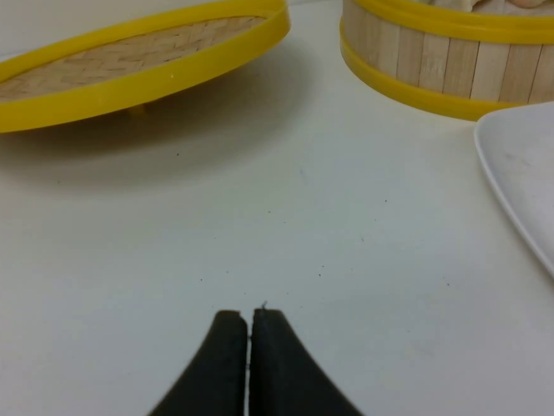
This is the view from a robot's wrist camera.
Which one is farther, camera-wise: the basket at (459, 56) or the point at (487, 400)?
The basket at (459, 56) is farther.
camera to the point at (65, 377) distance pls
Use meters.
The point at (65, 377) sits about 0.264 meters away.
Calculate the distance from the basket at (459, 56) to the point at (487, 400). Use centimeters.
22.2 centimeters or so.
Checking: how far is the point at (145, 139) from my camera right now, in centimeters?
Somewhere near 41.2 centimeters.
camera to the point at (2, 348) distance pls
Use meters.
It's about 0.277 meters away.
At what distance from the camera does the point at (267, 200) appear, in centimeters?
About 35.3 centimeters from the camera.
